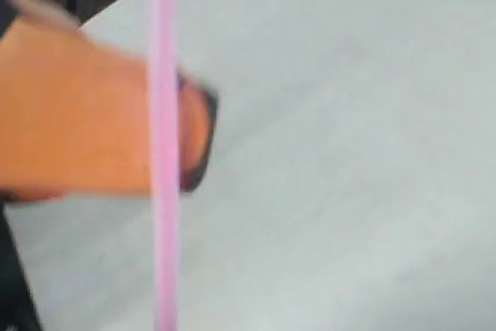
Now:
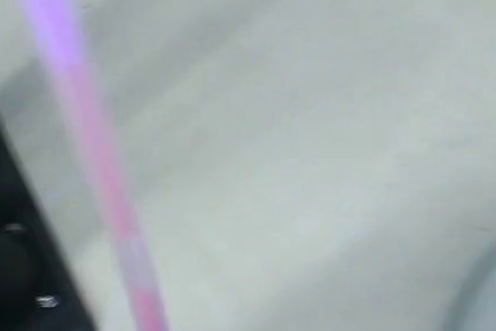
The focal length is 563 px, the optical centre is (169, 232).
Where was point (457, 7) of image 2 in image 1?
[406, 156]
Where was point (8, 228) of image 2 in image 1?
out of view
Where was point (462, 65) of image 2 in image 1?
[410, 206]
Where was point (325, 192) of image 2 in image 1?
[294, 311]
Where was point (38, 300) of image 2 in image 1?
out of view
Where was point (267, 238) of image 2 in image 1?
out of view
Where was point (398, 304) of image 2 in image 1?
out of view
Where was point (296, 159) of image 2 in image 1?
[269, 279]
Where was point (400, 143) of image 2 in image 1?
[359, 271]
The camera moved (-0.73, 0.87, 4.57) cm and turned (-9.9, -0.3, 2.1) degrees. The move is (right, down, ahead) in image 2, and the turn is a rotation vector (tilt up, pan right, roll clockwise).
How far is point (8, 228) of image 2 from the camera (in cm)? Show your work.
Match in image 1: out of view, so can't triangulate
Depth ≈ 45.7 cm
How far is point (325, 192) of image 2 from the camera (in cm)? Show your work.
Match in image 1: (294, 311)
Lens distortion: small
With the camera's turn undone = (294, 311) rotated by (9.9, 0.3, -2.1) degrees = (297, 209)
Parallax in x = 297 − 325 = -28 px
Pixels from centre = 297 − 169 = 128 px
Depth = (focal length × move right − pixels from centre × move ahead) ÷ parallax = (563 × (-0.73) − 128 × 4.57) ÷ (-28) = (-410.99 − 584.96) ÷ (-28) = -995.95 ÷ (-28) = 35.6 cm
